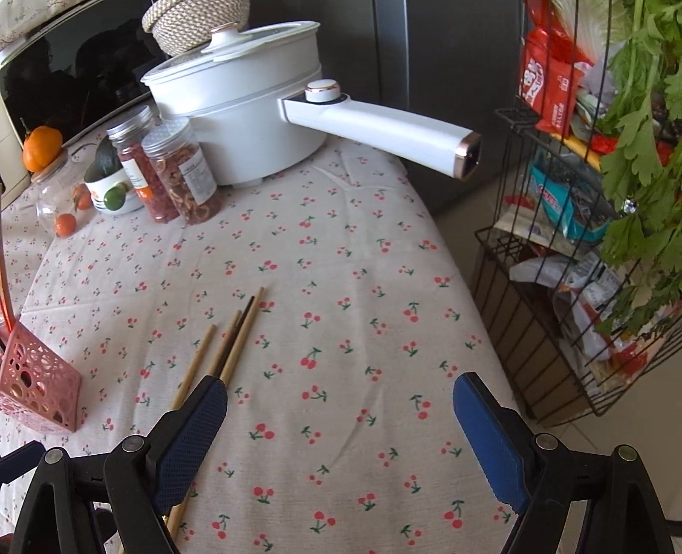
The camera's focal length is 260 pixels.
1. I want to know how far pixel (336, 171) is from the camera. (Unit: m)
Roughly 0.37 metres.
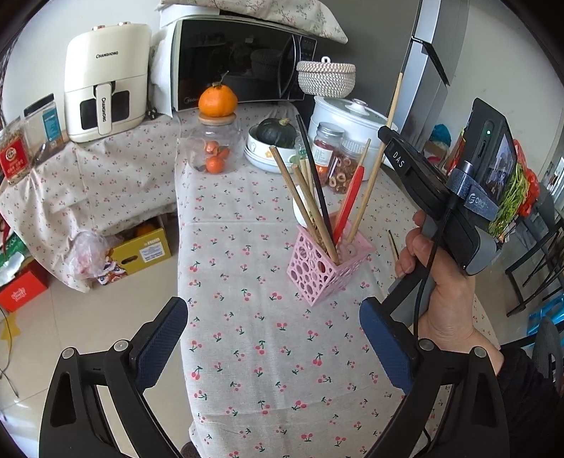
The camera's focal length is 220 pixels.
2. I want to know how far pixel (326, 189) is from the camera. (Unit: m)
Roughly 0.50 metres.
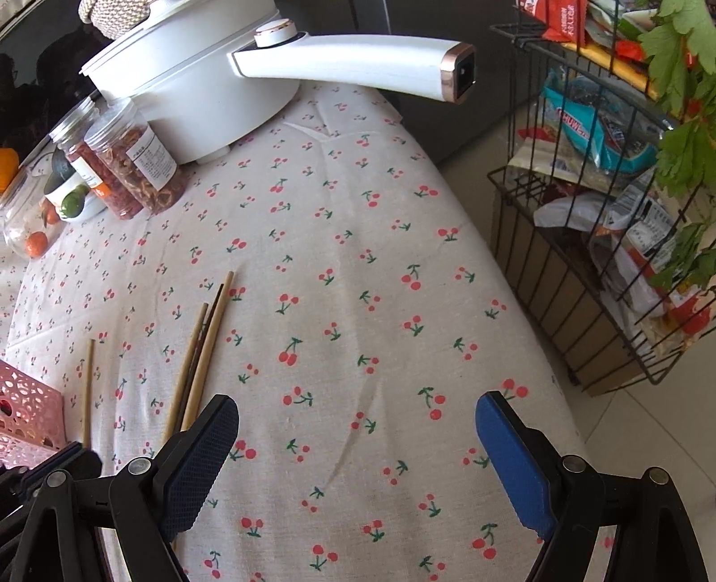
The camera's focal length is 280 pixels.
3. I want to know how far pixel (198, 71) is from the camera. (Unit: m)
Roughly 0.22 metres.
